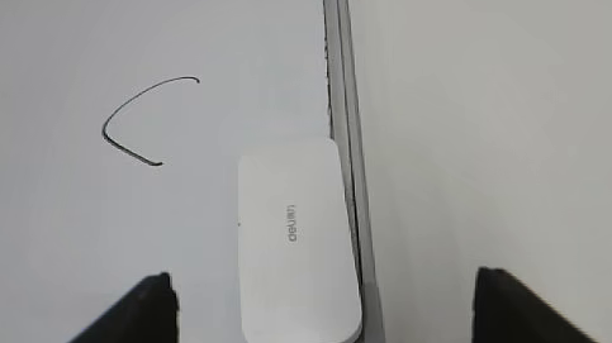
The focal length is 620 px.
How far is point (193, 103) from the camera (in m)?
0.438
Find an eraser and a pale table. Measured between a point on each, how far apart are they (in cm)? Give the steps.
Eraser: at (295, 246), depth ≈ 33.9 cm
Pale table: at (527, 93), depth ≈ 41.9 cm
Gap in the image plane ≈ 17.9 cm
Depth gap = 41.9 − 33.9 = 8.0 cm
Distance = √(gap in the image plane² + depth gap²) = √(17.9² + 8.0²) = 19.6 cm
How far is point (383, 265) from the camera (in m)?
0.362
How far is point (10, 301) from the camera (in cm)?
36.8
